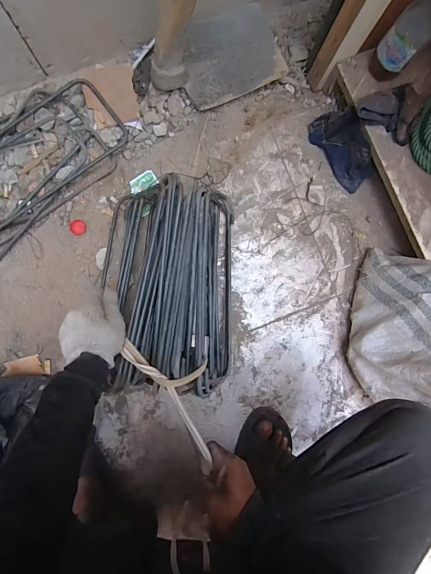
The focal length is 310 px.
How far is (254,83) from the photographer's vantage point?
63.8 cm

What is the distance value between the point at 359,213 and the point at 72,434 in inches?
26.15

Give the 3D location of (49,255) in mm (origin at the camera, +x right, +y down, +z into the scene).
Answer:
(-335, -63, 625)

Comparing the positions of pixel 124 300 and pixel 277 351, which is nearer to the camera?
pixel 124 300

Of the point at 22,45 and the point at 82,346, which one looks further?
the point at 22,45

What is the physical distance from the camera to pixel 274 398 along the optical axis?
0.646 meters

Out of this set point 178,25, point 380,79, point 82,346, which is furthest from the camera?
point 380,79

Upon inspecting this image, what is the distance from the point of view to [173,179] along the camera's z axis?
1.712ft

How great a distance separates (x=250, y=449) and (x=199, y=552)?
23.4 centimetres

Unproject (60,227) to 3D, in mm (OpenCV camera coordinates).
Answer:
(-312, -120, 623)

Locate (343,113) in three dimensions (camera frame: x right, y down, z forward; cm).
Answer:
(24.7, -33.3, 59.4)

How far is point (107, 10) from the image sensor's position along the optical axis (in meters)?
0.544

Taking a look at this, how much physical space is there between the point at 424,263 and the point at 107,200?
638mm

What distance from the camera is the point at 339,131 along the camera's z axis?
0.633 meters

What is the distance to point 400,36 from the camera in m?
0.519

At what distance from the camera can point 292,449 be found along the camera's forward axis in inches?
25.15

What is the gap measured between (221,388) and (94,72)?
0.688m

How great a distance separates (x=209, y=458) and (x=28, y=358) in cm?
42.7

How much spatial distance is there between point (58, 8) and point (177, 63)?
205 mm

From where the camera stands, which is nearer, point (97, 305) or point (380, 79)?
point (97, 305)

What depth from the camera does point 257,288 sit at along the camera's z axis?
2.150 feet

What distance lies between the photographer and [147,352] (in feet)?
1.705

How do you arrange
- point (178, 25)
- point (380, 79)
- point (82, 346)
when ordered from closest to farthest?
point (82, 346) < point (178, 25) < point (380, 79)
